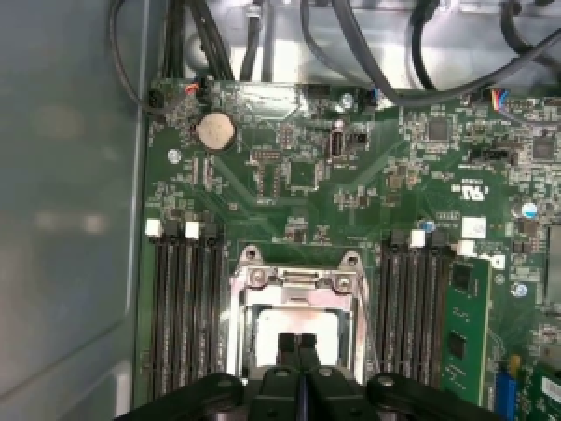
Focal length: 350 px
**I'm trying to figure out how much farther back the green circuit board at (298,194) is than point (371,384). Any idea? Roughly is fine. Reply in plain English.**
About 3 in further away.

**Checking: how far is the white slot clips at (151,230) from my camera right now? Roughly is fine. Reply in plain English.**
That's 7 in.

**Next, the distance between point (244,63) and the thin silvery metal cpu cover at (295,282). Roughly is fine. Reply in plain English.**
Best guess: 5 in.

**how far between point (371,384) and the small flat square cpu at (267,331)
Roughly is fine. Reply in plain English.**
3 in

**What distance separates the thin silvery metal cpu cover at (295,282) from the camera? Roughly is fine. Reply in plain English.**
Close to 7 in.

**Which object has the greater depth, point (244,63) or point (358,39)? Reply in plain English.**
Point (244,63) sits farther back.

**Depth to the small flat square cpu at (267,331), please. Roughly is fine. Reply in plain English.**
Looks like 7 in.

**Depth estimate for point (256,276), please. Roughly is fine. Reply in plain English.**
I'd say 7 in.

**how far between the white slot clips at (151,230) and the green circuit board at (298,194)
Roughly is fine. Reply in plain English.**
The distance is about 3 in.

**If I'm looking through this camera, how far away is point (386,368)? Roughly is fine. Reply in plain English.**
It's about 7 in away.

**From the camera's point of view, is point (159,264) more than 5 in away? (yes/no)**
yes

